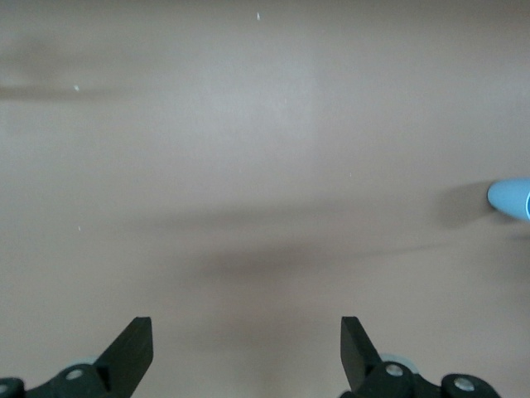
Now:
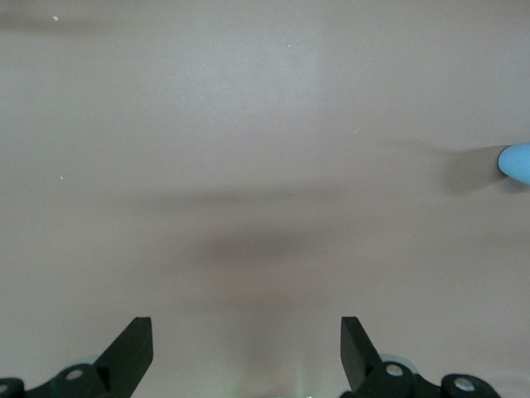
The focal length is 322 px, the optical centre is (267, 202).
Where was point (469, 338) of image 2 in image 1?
[475, 367]
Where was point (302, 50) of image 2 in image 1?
[298, 105]
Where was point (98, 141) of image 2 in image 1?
[112, 193]
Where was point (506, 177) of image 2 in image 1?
[495, 210]
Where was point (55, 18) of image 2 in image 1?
[77, 88]
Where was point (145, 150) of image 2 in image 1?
[156, 200]
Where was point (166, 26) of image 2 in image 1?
[174, 89]
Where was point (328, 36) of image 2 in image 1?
[320, 91]
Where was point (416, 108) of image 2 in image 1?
[406, 150]
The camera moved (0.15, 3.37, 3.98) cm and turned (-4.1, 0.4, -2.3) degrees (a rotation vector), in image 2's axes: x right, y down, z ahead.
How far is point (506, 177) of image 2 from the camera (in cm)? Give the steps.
In image 1: (495, 210)
Lens distortion: small
Without the rotation = (495, 210) rotated by (4.1, -0.4, 2.3) degrees = (492, 196)
Shift in y = 196 - 177 = 19 px
Pixels from centre = 196 - 202 = -6 px
Depth = (focal length * move down - pixels from centre * move ahead) / shift = (322 * 3.37 - (-6) * 3.98) / 19 = (1085.14 - (-23.88)) / 19 = 1109.02 / 19 = 58.4 cm
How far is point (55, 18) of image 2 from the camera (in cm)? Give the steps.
In image 1: (77, 88)
Lens distortion: small
Without the rotation = (77, 88) rotated by (4.1, -0.4, 2.3) degrees = (74, 53)
Shift in y = 53 - 18 = 35 px
Pixels from centre = 53 - 202 = -149 px
Depth = (focal length * move down - pixels from centre * move ahead) / shift = (322 * 3.37 - (-149) * 3.98) / 35 = (1085.14 - (-593.02)) / 35 = 1678.16 / 35 = 47.9 cm
